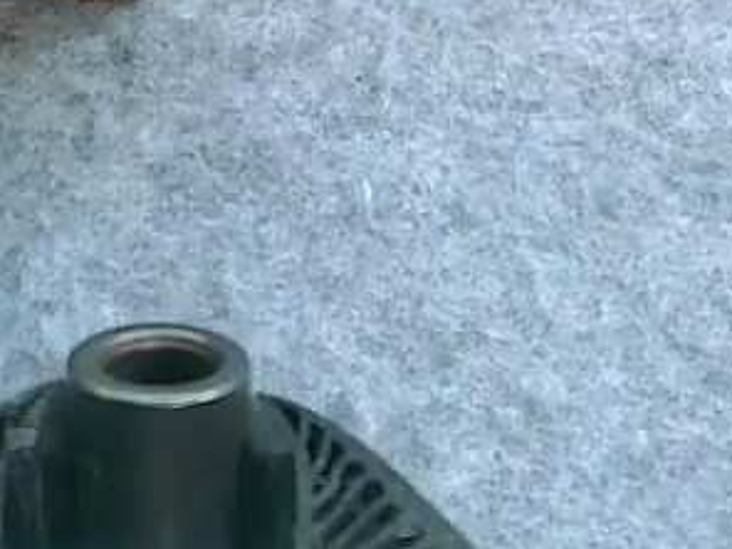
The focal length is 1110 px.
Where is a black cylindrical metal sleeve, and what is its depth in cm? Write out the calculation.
Position in the image: (154, 399)
Endpoints: (75, 513), (236, 513)
Apparent span = 236 − 75 = 161 px
True span ≈ 1.6 cm
Depth = focal length × true span ÷ apparent span = 1110 × 1.6 ÷ 161 = 11.0 cm
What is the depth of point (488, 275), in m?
0.20
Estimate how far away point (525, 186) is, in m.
0.20
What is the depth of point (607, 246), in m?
0.20
